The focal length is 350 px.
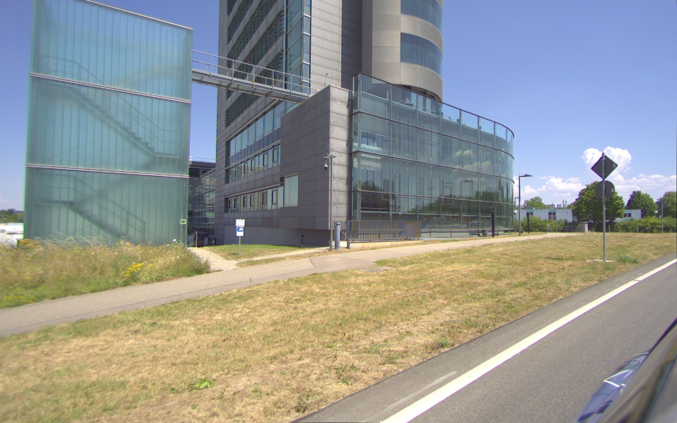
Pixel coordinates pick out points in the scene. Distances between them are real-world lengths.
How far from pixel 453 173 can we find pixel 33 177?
79.5 ft

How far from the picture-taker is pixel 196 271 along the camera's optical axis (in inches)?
463

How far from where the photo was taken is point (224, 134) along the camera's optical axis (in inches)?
1770

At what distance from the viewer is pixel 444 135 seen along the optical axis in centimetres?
2509

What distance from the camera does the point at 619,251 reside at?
13485mm

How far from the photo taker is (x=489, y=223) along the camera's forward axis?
29394 millimetres

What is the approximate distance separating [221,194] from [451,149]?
30394 mm

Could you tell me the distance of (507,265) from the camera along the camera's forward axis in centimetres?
1054

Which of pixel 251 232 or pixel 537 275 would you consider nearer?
pixel 537 275

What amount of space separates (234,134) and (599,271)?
3859cm

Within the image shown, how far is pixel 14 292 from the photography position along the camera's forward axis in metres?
9.06

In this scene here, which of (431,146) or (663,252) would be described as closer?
(663,252)

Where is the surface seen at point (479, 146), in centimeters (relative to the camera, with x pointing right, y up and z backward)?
(1138, 461, -2743)

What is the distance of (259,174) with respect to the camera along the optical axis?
1288 inches

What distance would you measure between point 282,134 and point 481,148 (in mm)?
15340

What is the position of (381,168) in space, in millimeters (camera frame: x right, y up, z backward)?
(2929, 2309, -21691)

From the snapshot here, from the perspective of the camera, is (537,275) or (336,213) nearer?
(537,275)

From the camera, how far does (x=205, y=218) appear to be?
5690 centimetres

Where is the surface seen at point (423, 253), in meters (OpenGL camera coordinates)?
(3.55, -1.77, -13.83)

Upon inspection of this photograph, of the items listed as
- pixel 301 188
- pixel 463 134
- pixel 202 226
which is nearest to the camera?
pixel 301 188

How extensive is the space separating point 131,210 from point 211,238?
44.3m

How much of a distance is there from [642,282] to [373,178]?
14.9 meters

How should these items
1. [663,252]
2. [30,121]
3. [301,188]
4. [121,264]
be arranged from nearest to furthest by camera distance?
[121,264] < [663,252] < [30,121] < [301,188]
